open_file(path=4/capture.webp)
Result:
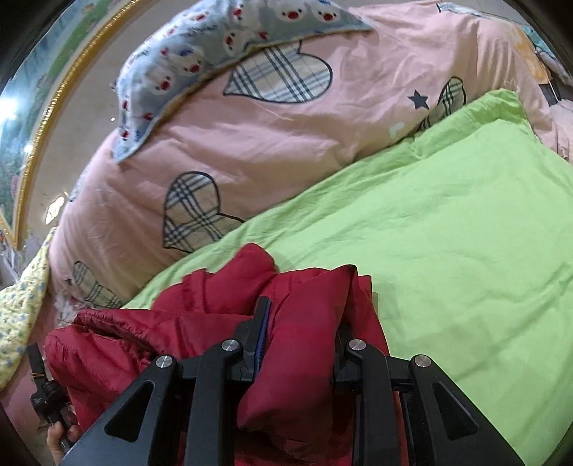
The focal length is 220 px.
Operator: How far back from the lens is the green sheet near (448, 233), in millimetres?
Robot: 218 mm
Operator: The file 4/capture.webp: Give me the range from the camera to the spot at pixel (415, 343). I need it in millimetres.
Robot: 168 mm
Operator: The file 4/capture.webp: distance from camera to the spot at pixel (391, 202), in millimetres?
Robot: 303 mm
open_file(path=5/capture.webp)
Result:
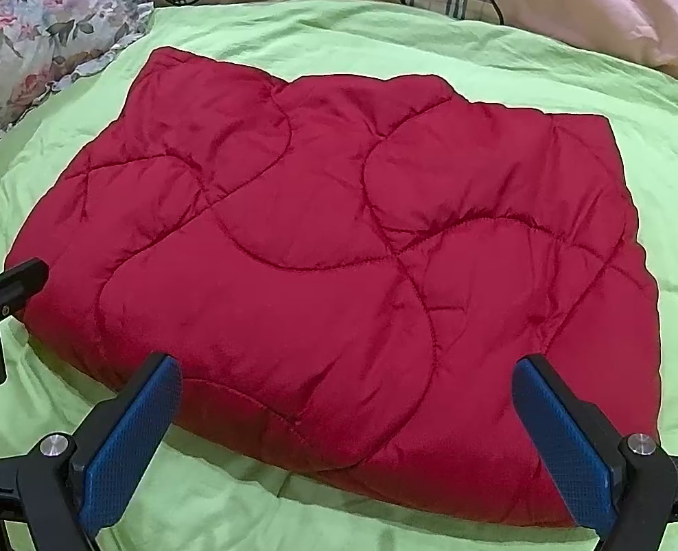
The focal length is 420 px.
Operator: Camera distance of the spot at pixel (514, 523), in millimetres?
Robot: 189 mm
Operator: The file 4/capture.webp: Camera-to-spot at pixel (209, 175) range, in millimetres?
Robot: 369 mm
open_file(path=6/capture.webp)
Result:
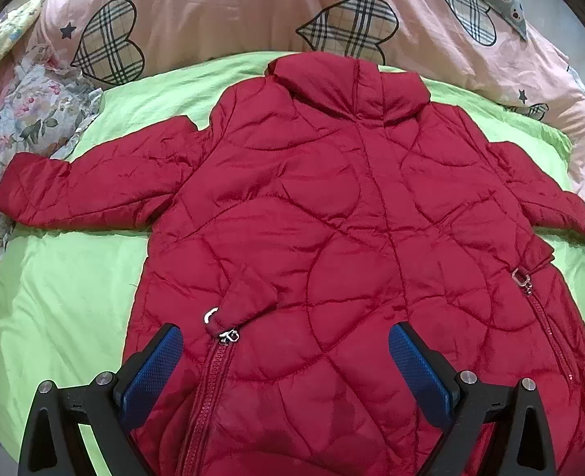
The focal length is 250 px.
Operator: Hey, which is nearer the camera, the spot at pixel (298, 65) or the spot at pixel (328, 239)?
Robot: the spot at pixel (328, 239)
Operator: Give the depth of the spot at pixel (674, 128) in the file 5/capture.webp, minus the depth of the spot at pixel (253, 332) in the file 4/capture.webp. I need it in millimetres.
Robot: 313 mm
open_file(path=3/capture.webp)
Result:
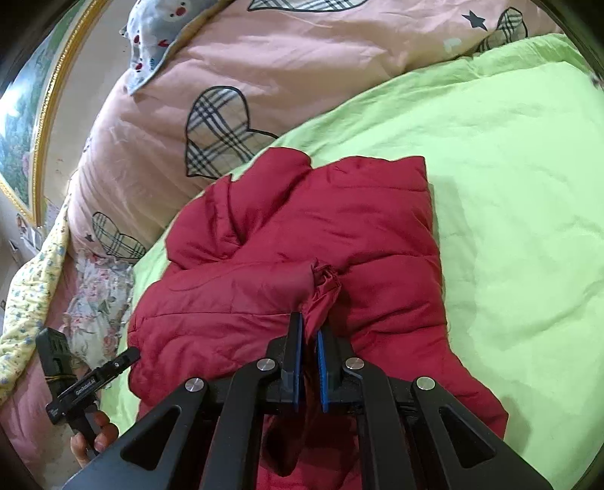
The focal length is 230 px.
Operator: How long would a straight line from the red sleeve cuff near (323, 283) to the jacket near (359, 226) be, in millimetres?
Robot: 42 mm
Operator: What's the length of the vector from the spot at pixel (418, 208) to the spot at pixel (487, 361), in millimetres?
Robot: 110 mm
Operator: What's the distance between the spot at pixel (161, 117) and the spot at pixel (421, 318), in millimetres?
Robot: 464 mm
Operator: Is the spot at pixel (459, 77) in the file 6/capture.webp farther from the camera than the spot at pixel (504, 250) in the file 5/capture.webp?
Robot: yes
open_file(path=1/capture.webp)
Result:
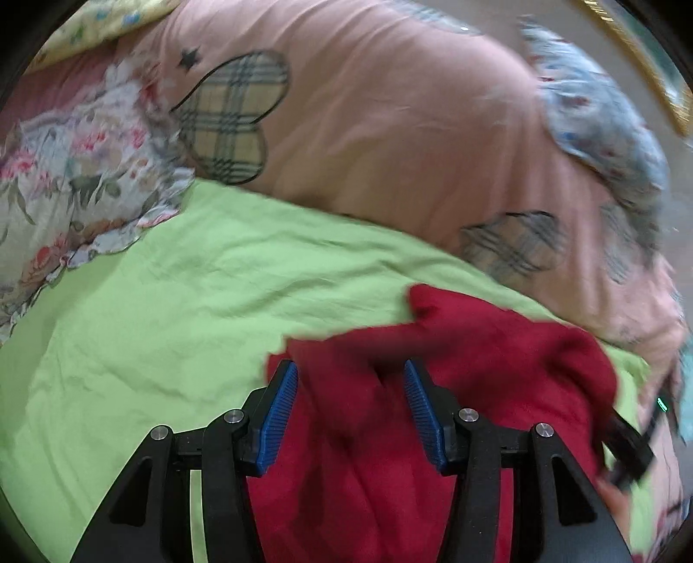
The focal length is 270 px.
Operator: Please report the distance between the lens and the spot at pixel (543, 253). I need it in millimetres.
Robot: 326 mm
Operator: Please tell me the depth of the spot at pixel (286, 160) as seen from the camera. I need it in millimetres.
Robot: 304 mm
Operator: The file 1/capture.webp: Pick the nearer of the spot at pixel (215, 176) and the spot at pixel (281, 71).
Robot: the spot at pixel (281, 71)
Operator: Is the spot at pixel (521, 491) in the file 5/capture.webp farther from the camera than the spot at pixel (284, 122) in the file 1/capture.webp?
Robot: no
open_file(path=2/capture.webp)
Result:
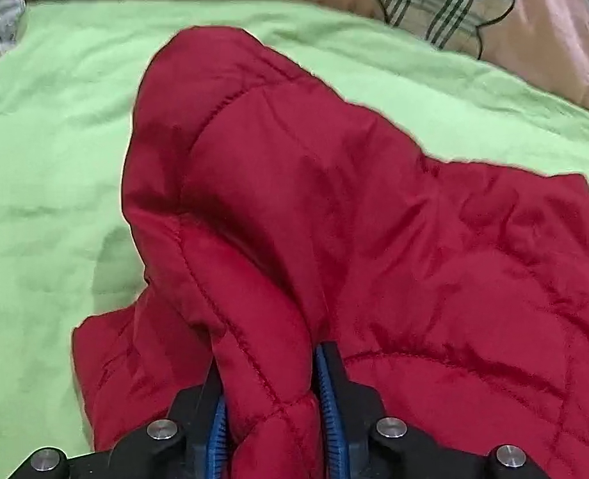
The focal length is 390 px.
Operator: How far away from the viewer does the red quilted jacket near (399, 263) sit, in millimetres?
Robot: 143 mm
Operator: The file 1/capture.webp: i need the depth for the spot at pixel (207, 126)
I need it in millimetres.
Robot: 277 mm
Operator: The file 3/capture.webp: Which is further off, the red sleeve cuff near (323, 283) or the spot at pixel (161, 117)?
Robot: the spot at pixel (161, 117)
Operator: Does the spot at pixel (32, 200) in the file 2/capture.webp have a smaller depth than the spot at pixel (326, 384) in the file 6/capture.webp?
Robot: no
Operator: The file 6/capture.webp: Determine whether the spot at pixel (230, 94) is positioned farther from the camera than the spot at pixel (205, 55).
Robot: no
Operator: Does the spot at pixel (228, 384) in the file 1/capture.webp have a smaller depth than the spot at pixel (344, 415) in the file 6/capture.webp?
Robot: no
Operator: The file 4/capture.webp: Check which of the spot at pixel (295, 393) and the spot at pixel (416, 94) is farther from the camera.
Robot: the spot at pixel (416, 94)
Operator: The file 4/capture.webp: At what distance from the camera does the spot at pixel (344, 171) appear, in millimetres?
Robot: 371 mm
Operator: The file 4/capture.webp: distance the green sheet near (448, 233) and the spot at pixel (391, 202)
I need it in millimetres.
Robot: 106 mm
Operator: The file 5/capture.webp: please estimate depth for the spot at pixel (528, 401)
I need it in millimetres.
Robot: 107 mm
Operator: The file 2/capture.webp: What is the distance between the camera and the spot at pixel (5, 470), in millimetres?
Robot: 144 mm
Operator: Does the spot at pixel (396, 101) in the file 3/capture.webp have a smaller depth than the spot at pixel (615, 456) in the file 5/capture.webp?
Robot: no
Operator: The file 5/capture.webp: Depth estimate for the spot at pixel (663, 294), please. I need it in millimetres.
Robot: 293 mm
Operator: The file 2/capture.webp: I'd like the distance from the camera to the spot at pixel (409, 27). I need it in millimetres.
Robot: 437 mm
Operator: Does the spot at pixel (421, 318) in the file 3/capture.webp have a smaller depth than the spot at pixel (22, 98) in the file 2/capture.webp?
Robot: yes
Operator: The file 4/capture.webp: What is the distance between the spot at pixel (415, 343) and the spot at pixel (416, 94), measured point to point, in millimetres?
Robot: 417 mm
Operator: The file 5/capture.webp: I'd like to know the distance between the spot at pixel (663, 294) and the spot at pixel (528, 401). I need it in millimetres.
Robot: 298 mm
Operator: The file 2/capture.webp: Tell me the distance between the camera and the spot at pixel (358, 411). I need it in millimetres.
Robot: 82 mm
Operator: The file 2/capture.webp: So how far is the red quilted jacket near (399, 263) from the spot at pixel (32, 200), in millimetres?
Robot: 260 mm
